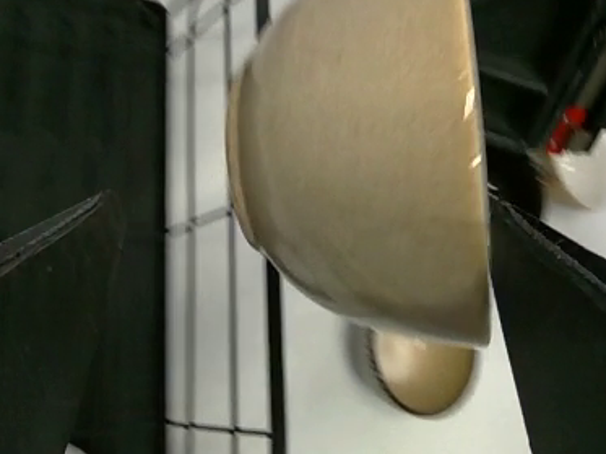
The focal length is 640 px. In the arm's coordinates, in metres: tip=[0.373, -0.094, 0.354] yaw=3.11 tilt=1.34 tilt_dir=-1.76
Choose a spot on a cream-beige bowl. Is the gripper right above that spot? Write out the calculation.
Cream-beige bowl: at (354, 122)
Where the gripper would land: (304, 214)
Gap right in the image: about 0.000 m
Gap up in the image: about 0.015 m
Image right, in the arm's axes = (cos(yaw), sin(yaw)) = (cos(3.11), sin(3.11)) = (-1.000, 0.032)
Image up, in the arm's axes = (-sin(yaw), cos(yaw)) = (-0.032, -1.000)
Move = gap right * image right + gap up * image up = 0.000 * (-1.000, 0.032) + 0.015 * (-0.032, -1.000) = (0.000, -0.015) m
New position = tip + move = (0.373, -0.094) + (0.000, -0.015) = (0.373, -0.109) m
Distance to move = sqrt(0.000^2 + (-0.015)^2) = 0.015 m
Lined up (within 0.02 m)? 0.015 < 0.02, so yes
